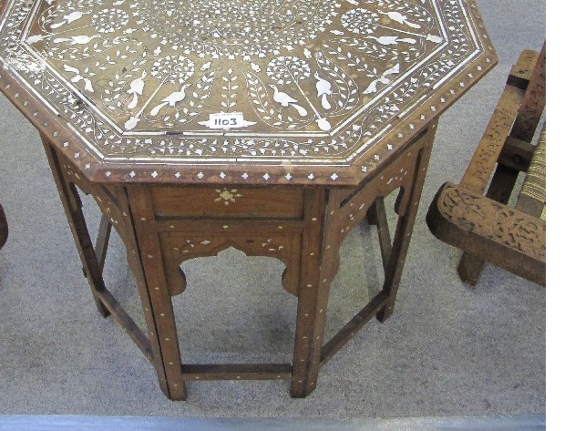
- In this image, is the wooden side table at <236, 91> over 46 centimetres away from the camera?
- yes
- Distance of the spot at pixel <274, 323> from the lens? Answer in a sentence.
- The spot at pixel <274, 323> appears at a camera distance of 150.8 centimetres.
- Quick one: the table leg at <157, 296> or the spot at pixel <266, 168>, which is farther out from the camera? Answer in a sentence.
- In terms of distance to the camera, between the spot at pixel <266, 168> and the table leg at <157, 296> the larger belongs to the table leg at <157, 296>.
- If I'm looking through this camera, how far away is the spot at pixel <177, 137>? Answer in a sentence.
- The z-distance from the camera to the spot at pixel <177, 137> is 102.8 centimetres.
